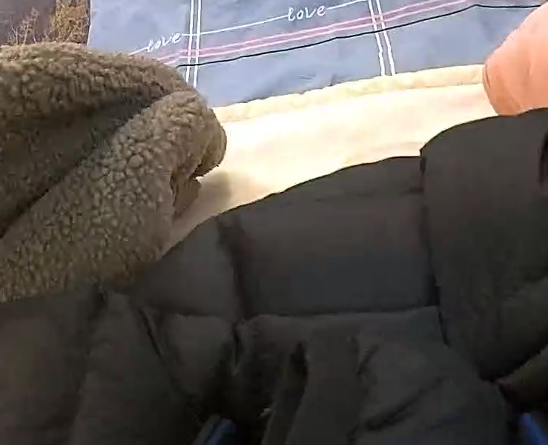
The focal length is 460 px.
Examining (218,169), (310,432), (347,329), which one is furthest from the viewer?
(218,169)

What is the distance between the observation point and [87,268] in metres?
0.17

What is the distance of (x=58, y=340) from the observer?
0.12 metres

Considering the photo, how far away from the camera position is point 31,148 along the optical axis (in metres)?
0.16

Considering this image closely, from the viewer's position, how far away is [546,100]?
237 mm

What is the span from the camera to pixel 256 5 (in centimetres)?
74.0

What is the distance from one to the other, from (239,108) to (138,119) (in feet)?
1.19

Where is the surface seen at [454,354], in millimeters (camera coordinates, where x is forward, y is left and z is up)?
(105, -45, -33)

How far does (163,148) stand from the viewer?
0.19 m

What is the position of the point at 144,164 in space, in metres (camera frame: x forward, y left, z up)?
(0.187, 0.055, 0.026)

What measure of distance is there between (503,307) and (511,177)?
4.0 cm

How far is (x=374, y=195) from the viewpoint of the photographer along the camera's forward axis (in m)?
0.15

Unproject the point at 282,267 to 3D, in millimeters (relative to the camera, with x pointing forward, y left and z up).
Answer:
(137, -2, -13)

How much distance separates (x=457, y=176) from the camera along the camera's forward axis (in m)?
0.13

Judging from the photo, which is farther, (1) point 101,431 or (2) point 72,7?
(2) point 72,7

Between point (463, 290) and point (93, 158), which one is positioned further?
point (93, 158)

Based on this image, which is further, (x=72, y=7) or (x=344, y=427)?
(x=72, y=7)

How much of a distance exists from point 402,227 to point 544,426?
0.07m

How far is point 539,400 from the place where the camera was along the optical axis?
0.09m

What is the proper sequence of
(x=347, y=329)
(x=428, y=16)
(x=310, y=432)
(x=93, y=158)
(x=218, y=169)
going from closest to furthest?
(x=310, y=432) → (x=347, y=329) → (x=93, y=158) → (x=218, y=169) → (x=428, y=16)

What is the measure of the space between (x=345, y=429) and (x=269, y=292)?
0.05 m

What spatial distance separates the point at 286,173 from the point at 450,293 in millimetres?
312
